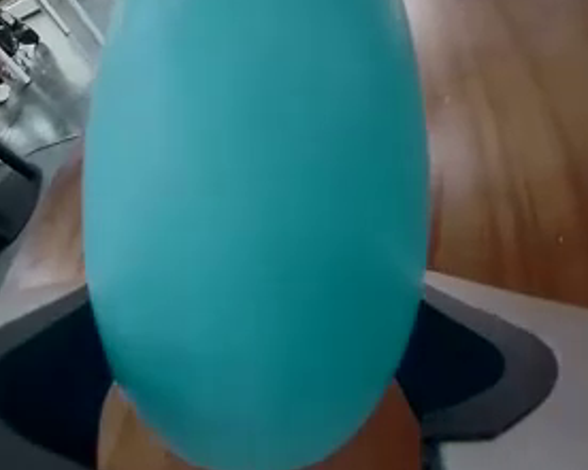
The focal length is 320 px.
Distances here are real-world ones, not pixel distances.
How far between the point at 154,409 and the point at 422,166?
9.9 centimetres

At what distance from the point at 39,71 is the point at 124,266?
10.469 feet

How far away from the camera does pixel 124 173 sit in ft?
0.20

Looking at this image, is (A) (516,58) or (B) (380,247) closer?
(B) (380,247)

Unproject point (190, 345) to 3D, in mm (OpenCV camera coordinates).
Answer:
(-22, 25, 72)

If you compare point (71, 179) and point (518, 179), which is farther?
point (71, 179)

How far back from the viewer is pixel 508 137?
0.613 ft

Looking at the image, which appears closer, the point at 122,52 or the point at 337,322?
the point at 122,52

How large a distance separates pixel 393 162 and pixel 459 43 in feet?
0.79

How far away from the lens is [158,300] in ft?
0.23

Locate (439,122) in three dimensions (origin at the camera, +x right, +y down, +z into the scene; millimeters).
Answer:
(101, -71, 203)

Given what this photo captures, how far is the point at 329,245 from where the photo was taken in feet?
0.21

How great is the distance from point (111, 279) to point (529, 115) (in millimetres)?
249

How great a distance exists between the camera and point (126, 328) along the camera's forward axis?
0.08 metres

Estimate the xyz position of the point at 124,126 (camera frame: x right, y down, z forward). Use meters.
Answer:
(-0.035, -0.020, 0.057)

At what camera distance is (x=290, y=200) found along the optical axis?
2.35 inches

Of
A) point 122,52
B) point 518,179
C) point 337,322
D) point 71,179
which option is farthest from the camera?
point 71,179

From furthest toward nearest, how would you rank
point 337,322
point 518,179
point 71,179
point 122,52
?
1. point 71,179
2. point 518,179
3. point 337,322
4. point 122,52

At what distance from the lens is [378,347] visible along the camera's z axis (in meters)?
0.09

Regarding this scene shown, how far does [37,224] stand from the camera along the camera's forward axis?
0.843ft

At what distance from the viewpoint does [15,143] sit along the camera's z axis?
5.408 feet
